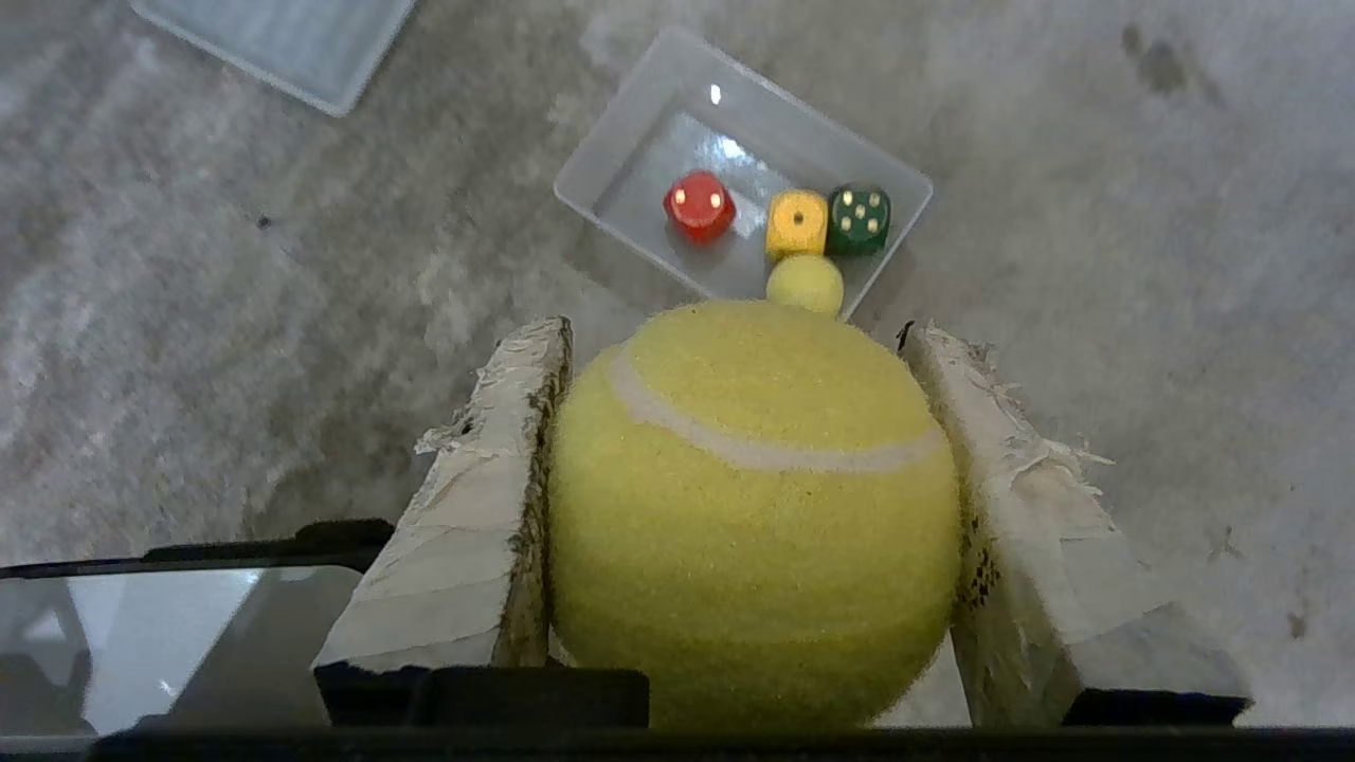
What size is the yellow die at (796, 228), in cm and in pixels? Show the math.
Actual size ≈ 5.5 cm
Edges: (796, 189), (796, 254)
Size in pixels = 254 - 189 = 65 px
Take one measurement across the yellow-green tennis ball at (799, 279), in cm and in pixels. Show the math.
Actual size ≈ 6.0 cm
Edges: (772, 273), (843, 289)
Size in pixels = √((843 - 772)² + (289 - 273)²) = 73 px
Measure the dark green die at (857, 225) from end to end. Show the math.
Actual size ≈ 5.9 cm
Edges: (857, 183), (857, 254)
Size in pixels = 254 - 183 = 71 px
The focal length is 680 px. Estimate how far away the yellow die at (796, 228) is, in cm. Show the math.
Depth = focal length · actual size / size in pixels = 680 · 5.5 / 65 = 57.5 cm
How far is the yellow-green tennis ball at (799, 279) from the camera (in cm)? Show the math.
Depth = focal length · actual size / size in pixels = 680 · 6.0 / 73 = 55.9 cm
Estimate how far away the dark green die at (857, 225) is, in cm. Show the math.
Depth = focal length · actual size / size in pixels = 680 · 5.9 / 71 = 56.5 cm
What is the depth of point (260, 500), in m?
0.652
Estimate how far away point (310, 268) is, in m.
0.668
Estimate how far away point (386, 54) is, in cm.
68.1
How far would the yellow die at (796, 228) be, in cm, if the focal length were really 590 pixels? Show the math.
Depth = focal length · actual size / size in pixels = 590 · 5.5 / 65 = 49.9 cm
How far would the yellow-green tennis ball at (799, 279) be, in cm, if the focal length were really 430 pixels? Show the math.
Depth = focal length · actual size / size in pixels = 430 · 6.0 / 73 = 35.3 cm
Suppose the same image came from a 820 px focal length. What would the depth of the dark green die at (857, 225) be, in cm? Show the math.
Depth = focal length · actual size / size in pixels = 820 · 5.9 / 71 = 68.1 cm
